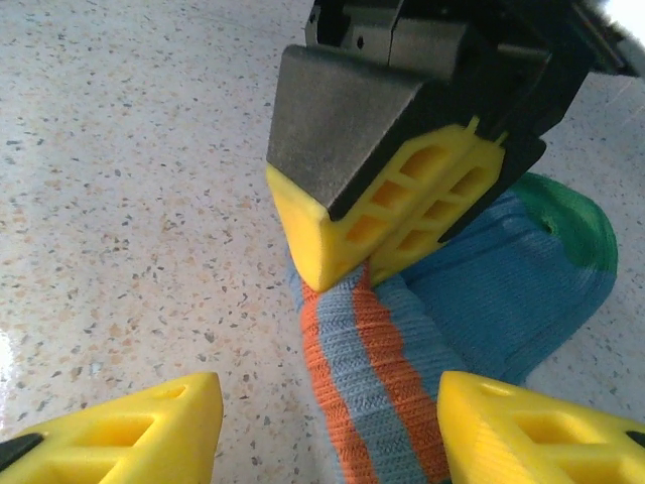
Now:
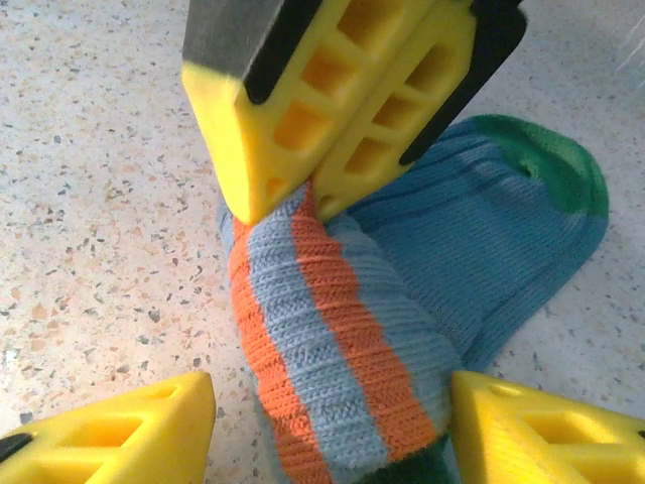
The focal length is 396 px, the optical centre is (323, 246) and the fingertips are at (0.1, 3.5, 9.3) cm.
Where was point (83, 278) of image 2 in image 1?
[148, 302]
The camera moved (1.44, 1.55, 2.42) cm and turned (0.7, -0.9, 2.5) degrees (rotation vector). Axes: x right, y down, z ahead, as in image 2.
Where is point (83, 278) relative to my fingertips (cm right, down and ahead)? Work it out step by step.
In image 1: (148, 302)
Lens distortion: small
Corrected for the turn = (148, 302) rotated by (-0.7, 0.9, -2.5) degrees = (158, 314)
Shift in x = 158 − 83 = 75 px
Pixels from centre = 158 − 323 = -165 px
Depth = (focal length × move right − pixels from centre × move ahead) / shift = (396 × 1.44 − (-165) × 2.42) / 75 = (570.24 − (-399.3)) / 75 = 969.54 / 75 = 12.9 cm
Right of the camera = (x − centre x) × depth / focal length = (83 − 323) × 12.9 / 396 = -7.8 cm
Down from the camera = (y − centre y) × depth / focal length = (278 − 246) × 12.9 / 396 = 1.0 cm
Offset = (right, down, depth) − fingertips = (-7.8, 1.0, 12.9) − (0.1, 3.5, 9.3) = (-7.9, -2.5, 3.6) cm
Between the fingers? no
